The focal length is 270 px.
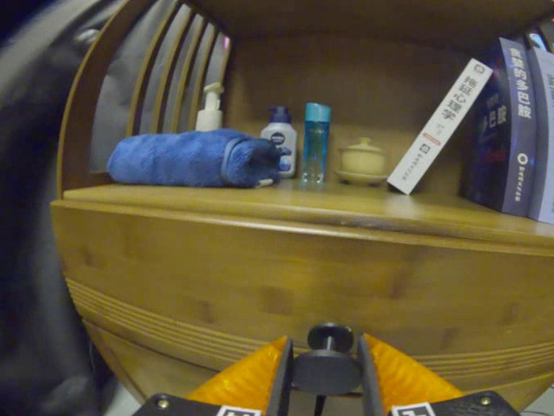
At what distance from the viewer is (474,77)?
23.1cm

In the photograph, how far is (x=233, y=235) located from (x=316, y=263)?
0.050m

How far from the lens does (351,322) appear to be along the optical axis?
0.138 m

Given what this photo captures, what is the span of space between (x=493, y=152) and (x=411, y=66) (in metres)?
0.288

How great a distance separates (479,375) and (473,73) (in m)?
0.380

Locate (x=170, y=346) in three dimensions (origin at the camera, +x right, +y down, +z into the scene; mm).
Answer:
(-90, 119, 174)

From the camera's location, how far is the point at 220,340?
0.529ft

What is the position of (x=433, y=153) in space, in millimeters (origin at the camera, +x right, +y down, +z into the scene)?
(177, -79, 268)

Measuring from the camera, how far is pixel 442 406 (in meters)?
0.048

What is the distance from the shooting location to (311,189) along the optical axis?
26.8 cm

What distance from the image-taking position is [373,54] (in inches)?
16.46

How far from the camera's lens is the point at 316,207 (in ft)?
0.503

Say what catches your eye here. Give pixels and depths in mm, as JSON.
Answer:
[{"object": "dark drawer knob", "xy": [329, 359], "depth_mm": 105}, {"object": "wooden cabinet", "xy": [189, 277], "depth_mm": 160}, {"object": "blue towel", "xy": [181, 158], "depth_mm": 227}]

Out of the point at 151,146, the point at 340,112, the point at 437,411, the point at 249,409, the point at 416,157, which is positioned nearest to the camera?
the point at 437,411

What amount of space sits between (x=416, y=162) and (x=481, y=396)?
287 millimetres

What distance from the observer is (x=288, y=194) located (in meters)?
0.210

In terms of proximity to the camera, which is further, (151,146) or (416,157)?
(416,157)
